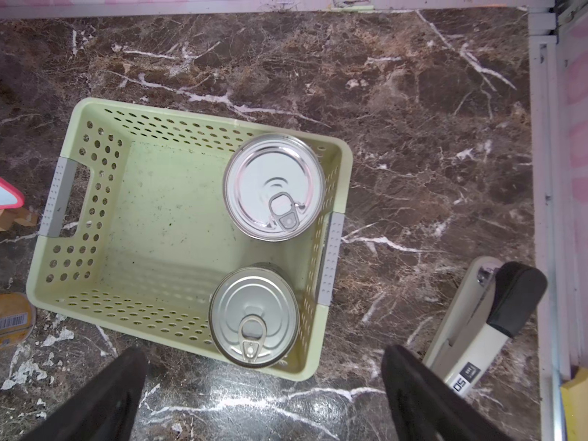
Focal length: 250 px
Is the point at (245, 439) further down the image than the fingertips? yes
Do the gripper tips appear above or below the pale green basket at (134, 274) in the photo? below
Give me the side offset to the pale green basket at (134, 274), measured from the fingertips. 0.168 metres to the left
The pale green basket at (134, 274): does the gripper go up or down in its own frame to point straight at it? down
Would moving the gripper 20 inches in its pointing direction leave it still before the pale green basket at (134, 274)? no
